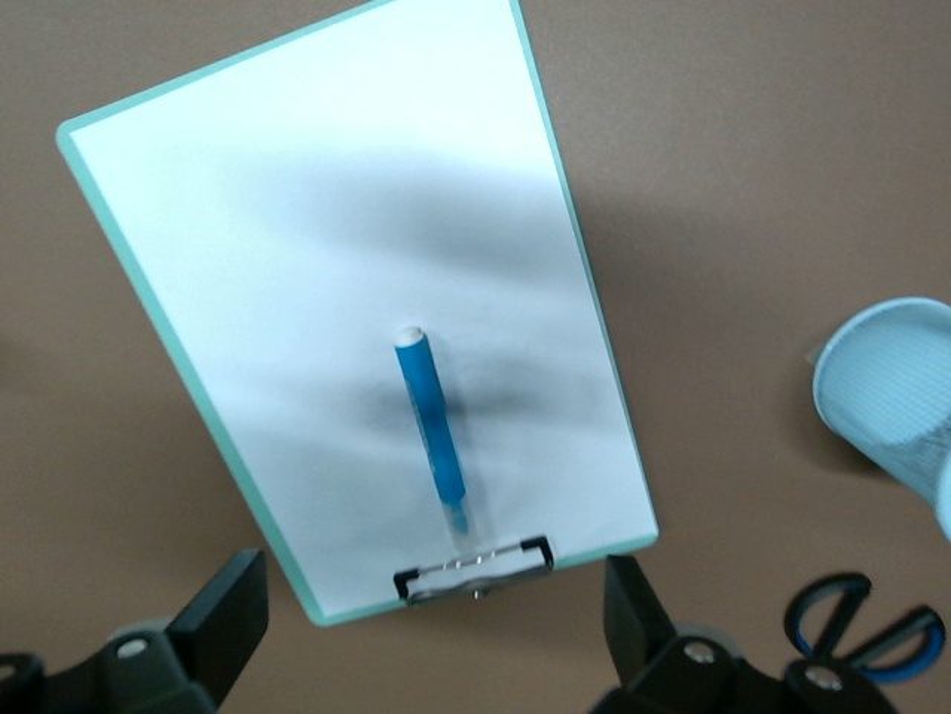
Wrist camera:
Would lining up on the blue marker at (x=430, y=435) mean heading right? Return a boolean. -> False
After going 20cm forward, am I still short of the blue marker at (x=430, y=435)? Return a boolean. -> False
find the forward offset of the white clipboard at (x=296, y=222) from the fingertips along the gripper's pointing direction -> 13.1cm
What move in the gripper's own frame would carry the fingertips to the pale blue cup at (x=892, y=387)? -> Right: 20.9cm, up: 3.4cm, forward: 11.1cm
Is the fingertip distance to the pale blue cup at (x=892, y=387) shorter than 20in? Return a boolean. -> True
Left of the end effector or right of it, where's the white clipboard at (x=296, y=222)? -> Left
